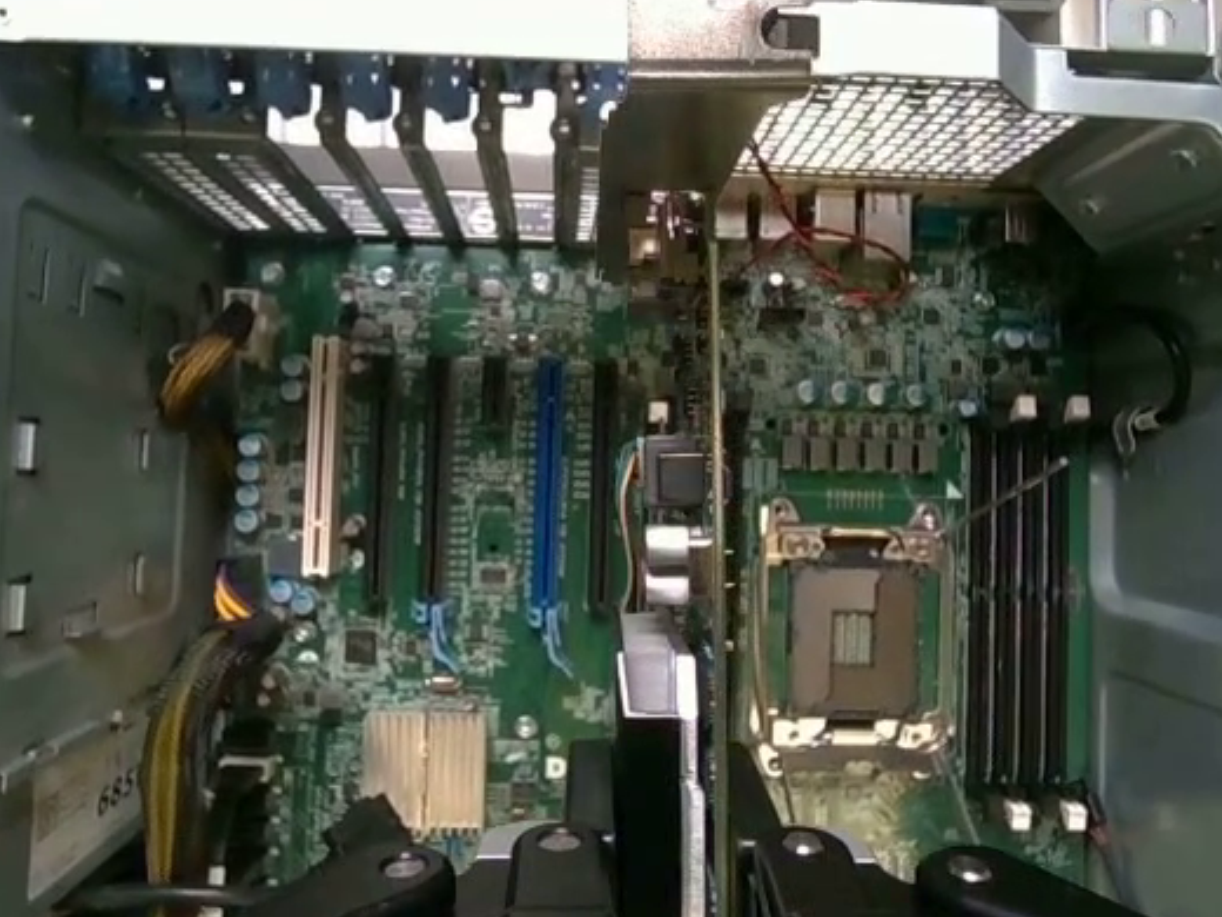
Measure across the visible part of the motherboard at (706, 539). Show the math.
Physical span ≈ 32.0 cm
Opposite edges: (229, 539), (1082, 539)
Apparent span = 1082 − 229 = 853 px
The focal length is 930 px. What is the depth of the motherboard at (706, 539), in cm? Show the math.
Distance = focal length × physical span / apparent span = 930 × 32.0 / 853 = 34.9 cm
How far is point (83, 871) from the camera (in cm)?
25.6
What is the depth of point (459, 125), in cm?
24.8
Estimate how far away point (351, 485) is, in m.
0.343
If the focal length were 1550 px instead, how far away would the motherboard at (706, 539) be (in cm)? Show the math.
Distance = focal length × physical span / apparent span = 1550 × 32.0 / 853 = 58.1 cm
